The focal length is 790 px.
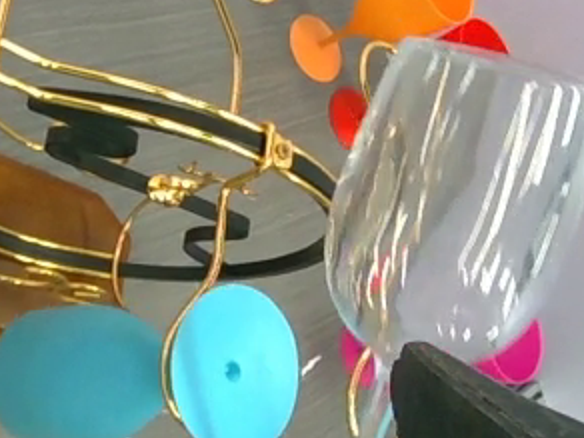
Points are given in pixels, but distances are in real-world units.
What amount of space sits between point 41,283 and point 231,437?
0.27m

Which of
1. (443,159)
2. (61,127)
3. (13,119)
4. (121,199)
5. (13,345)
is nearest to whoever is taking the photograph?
(443,159)

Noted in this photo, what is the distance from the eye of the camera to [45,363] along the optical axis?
0.39 meters

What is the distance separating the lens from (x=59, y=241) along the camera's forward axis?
57.3 cm

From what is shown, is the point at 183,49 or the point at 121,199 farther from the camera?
the point at 183,49

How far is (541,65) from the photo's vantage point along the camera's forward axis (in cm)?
89.1

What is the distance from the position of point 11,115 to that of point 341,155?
1.211 feet

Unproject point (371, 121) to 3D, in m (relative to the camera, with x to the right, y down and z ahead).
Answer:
(0.021, -0.027, 0.226)

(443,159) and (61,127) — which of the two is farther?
(61,127)

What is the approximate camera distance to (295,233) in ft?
2.53

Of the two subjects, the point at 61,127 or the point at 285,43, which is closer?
the point at 61,127

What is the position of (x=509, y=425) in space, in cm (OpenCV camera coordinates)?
(2.6, 2.5, 10.0)

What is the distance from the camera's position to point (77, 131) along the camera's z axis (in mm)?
363

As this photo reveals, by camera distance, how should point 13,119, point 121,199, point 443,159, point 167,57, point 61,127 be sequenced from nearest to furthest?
1. point 443,159
2. point 61,127
3. point 13,119
4. point 121,199
5. point 167,57

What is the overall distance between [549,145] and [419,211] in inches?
1.45

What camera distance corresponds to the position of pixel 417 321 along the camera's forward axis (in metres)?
0.23

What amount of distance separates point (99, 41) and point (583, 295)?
0.61m

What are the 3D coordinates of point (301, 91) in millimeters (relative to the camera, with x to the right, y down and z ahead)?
(7, -131, 823)

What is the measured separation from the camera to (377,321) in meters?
0.23

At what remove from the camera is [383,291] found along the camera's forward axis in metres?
0.23

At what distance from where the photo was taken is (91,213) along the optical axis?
1.974 feet

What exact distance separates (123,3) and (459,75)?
0.53m

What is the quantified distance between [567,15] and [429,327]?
28.30 inches
